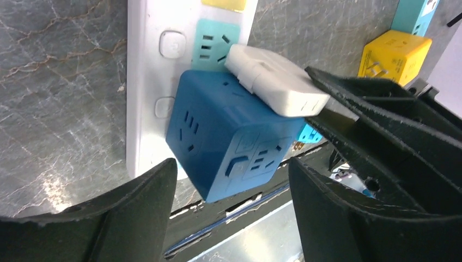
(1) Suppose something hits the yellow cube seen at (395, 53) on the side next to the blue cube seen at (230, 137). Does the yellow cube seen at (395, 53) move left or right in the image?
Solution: Right
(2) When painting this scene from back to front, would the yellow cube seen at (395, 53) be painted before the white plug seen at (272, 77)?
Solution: Yes
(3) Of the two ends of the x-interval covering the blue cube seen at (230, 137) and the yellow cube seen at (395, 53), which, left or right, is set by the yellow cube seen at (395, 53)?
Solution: Right
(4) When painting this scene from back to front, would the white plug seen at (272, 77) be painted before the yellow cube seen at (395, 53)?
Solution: No
